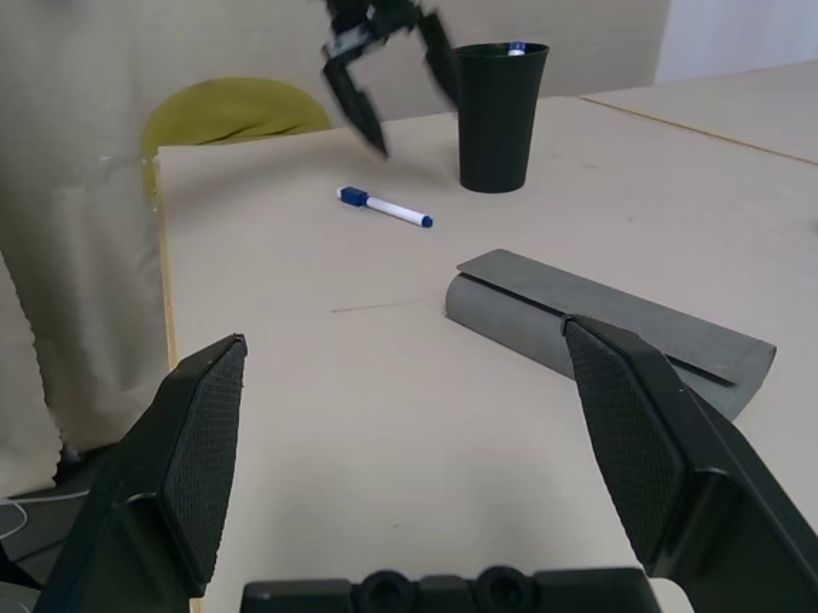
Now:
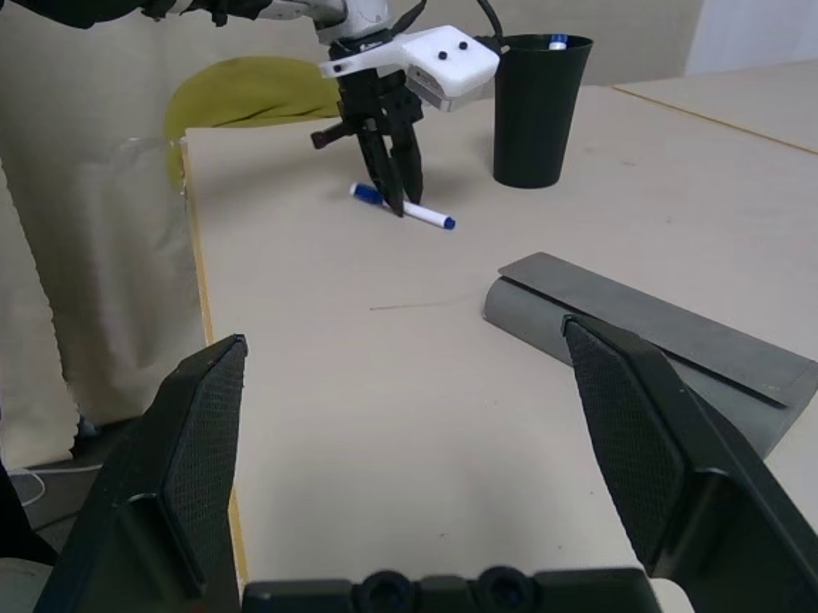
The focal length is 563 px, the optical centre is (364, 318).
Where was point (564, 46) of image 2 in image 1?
[522, 52]
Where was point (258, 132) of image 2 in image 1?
[230, 149]
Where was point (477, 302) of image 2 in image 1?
[438, 300]
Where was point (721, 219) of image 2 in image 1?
[681, 215]
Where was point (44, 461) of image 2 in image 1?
[27, 490]
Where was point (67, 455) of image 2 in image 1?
[50, 483]
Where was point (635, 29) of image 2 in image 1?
[601, 43]
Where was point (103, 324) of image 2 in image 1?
[84, 348]
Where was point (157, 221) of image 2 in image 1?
[136, 242]
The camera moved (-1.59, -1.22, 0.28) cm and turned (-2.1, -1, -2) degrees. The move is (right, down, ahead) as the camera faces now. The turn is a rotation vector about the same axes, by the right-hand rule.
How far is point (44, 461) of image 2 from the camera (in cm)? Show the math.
In image 1: (27, 490)
Lens distortion: small
With the camera's turn undone = (27, 490) rotated by (2.1, 1, 2) degrees = (38, 455)
Parallax in x = 38 - 44 = -6 px, too small to triangulate
Depth ≈ 123.5 cm
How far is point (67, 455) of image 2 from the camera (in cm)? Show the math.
In image 1: (50, 483)
Lens distortion: small
With the camera's turn undone = (50, 483) rotated by (2.1, 1, 2) degrees = (61, 449)
Parallax in x = 61 - 67 = -6 px, too small to triangulate
Depth ≈ 124.9 cm
